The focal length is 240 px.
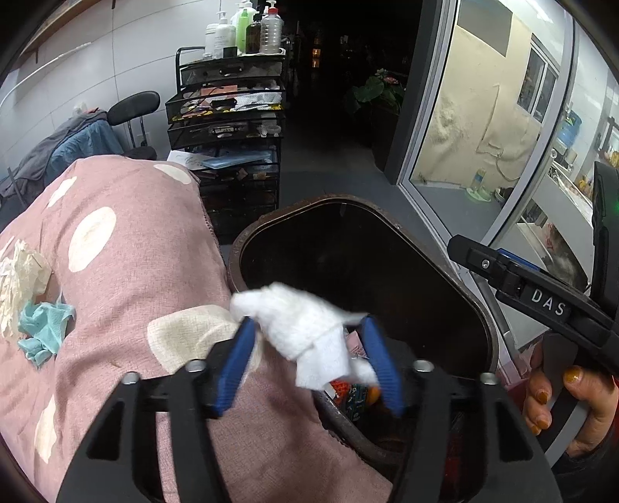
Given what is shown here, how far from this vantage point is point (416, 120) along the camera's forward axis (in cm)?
117.7

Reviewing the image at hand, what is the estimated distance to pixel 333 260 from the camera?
0.379m

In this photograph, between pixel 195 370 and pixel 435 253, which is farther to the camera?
pixel 435 253

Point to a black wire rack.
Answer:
(228, 155)

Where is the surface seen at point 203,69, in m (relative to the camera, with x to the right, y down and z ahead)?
(-0.329, -0.584, 0.497)

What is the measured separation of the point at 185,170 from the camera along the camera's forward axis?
34.9 cm

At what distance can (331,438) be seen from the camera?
0.133m

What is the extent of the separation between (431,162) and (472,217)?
1.628 ft

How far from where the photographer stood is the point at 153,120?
34.63 inches

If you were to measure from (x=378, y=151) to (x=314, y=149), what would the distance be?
21.88 inches

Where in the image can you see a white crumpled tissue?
[294, 317]

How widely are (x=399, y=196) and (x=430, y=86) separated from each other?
794 millimetres

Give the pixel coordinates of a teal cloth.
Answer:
[43, 333]

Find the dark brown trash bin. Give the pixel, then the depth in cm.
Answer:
[480,310], 22.1 cm

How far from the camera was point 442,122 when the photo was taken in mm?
1182

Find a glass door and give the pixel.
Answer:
(484, 155)

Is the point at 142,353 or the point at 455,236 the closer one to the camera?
the point at 142,353

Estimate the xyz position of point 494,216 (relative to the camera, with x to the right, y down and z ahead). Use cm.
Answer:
(149.2, -34.8, 148.2)

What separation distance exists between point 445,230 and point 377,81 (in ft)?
4.816

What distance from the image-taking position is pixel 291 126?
229.2 cm

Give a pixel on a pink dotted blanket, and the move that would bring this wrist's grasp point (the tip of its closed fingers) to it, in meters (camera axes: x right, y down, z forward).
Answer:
(116,240), offset (-0.165, -0.051, 0.022)

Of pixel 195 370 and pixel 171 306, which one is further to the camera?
pixel 171 306

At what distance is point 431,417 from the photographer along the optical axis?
0.161 feet
